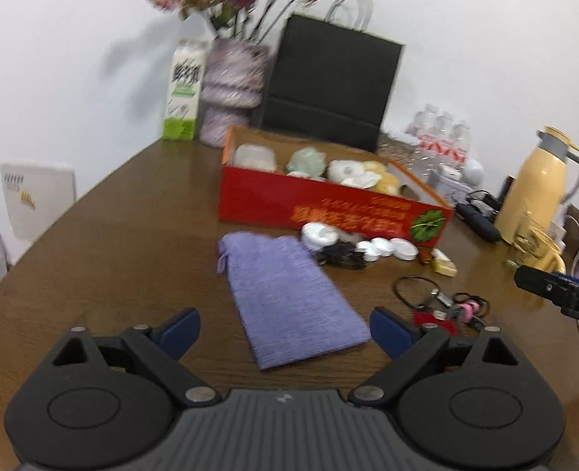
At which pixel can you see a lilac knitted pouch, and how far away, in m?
(288, 301), 0.233 m

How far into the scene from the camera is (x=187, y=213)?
1.079 feet

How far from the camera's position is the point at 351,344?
0.691 feet

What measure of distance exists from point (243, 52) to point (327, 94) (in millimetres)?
191

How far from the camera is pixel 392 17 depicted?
0.52 meters

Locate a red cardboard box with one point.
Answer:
[327, 209]

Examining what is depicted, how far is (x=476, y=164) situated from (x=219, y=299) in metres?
0.78

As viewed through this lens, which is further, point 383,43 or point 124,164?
point 383,43

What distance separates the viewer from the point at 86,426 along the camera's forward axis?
1.50 inches

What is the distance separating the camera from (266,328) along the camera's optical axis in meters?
0.21

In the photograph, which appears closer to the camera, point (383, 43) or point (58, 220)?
point (58, 220)

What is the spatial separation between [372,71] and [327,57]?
9.6 centimetres

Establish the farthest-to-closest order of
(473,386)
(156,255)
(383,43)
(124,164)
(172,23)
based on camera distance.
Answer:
(172,23), (383,43), (124,164), (156,255), (473,386)

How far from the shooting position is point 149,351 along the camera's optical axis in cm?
7.5

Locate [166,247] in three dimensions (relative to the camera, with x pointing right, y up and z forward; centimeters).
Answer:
(-12.2, -1.2, 26.6)

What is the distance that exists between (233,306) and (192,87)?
509 mm

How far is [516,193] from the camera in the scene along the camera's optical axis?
1.696 feet

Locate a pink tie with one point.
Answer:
[467, 312]

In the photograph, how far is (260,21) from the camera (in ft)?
1.44

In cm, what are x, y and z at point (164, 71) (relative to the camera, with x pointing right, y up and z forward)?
(-30.8, 40.8, 57.8)
